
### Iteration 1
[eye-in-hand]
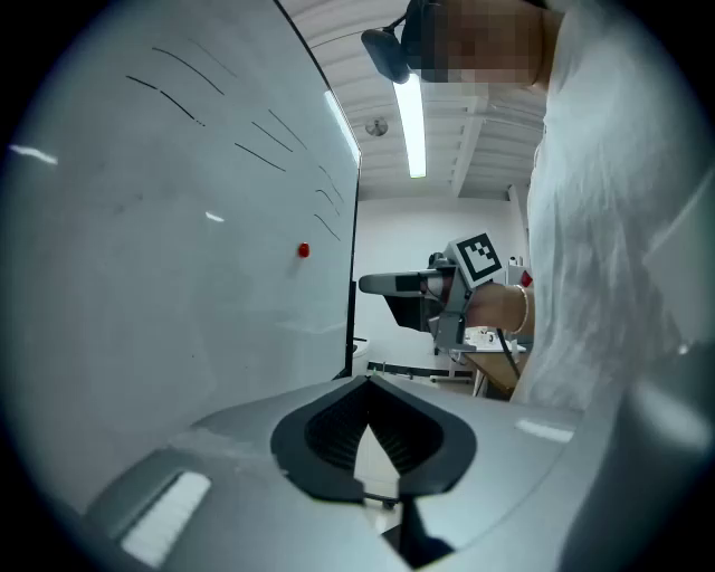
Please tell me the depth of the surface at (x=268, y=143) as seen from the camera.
Depth: 20 centimeters.


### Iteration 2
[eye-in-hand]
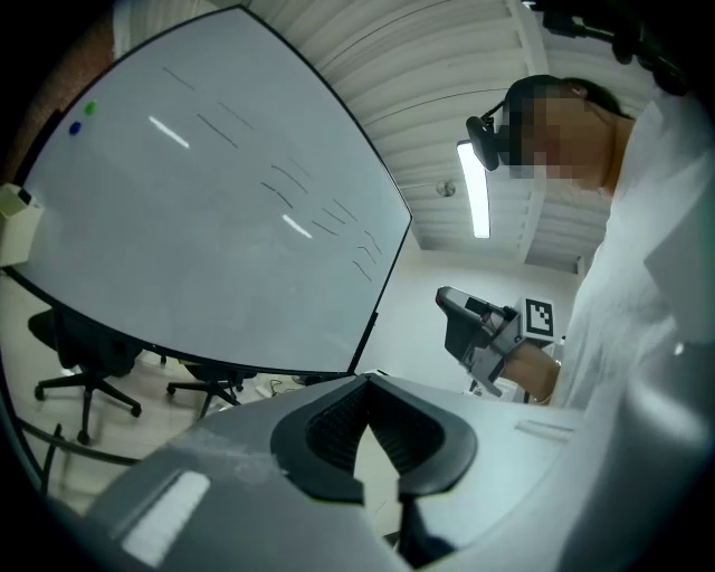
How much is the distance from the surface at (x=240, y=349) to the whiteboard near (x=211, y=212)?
The distance is about 33 centimeters.

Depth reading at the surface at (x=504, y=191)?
The camera is 130 centimeters from the surface at (x=504, y=191).

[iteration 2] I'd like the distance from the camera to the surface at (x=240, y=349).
I'd say 37 centimeters.

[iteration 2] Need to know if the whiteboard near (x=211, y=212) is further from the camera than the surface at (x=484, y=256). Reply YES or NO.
NO

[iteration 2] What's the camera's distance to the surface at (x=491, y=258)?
It's roughly 212 centimeters from the lens.

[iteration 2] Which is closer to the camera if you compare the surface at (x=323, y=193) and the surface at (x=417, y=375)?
Going with the surface at (x=323, y=193).

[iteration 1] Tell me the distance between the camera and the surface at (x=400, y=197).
Approximately 237 centimeters.

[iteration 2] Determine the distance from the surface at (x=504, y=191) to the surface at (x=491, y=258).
About 109 centimeters.

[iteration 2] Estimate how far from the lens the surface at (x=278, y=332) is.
The depth is 45 centimeters.

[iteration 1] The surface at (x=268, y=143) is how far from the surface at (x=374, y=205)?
I'd say 247 centimeters.

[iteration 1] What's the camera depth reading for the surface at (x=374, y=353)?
Estimated at 234 centimeters.

